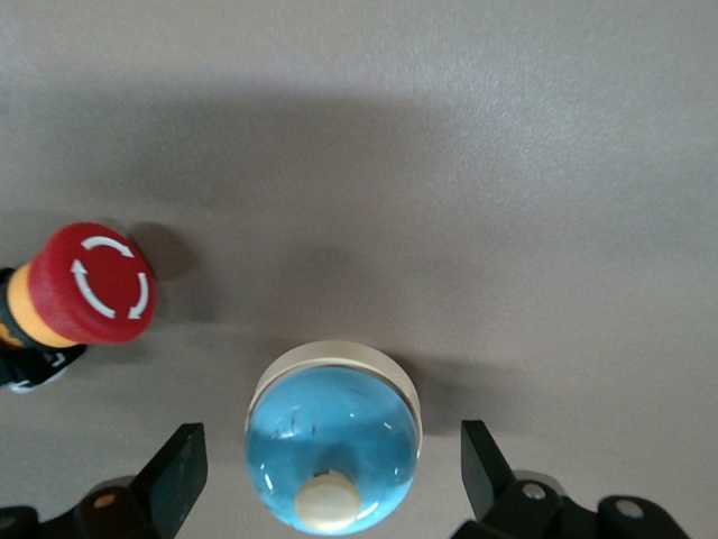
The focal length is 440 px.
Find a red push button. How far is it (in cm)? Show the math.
Location: (91, 289)
Edges: (91, 224), (91, 343)
Size in the image = 343 - 224 = 119 px
Real size ~ 3.6 cm
Depth = focal length * real size / size in the image = 440 * 3.6 / 119 = 13.3 cm
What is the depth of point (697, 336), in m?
0.15
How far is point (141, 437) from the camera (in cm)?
17.0
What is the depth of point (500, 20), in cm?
12.3
